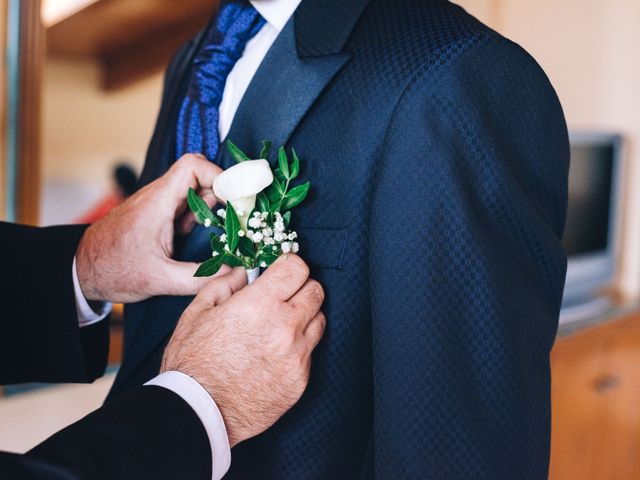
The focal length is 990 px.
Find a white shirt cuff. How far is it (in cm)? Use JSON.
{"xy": [204, 415], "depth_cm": 63.9}
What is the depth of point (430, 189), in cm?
62.6
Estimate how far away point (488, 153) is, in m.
0.63
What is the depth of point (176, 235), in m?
0.74
